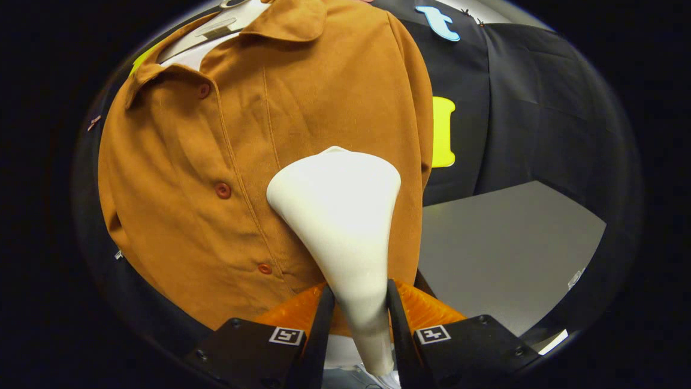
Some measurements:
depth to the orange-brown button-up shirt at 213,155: 126mm
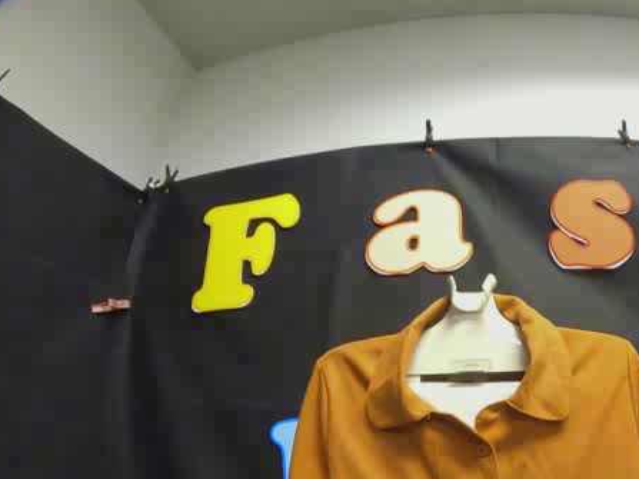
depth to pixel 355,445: 466mm
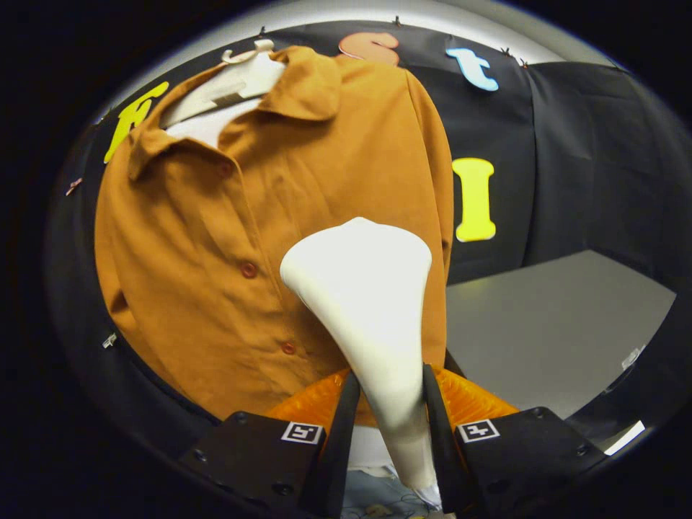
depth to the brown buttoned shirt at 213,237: 178mm
